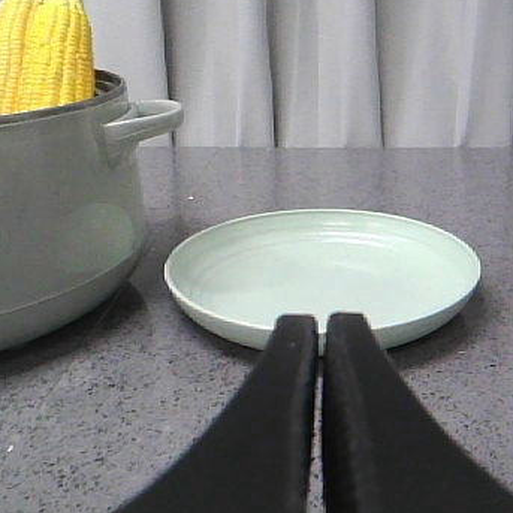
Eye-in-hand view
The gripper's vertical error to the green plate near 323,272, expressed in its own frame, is 0.16 metres down.
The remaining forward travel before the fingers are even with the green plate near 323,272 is 0.34 metres.
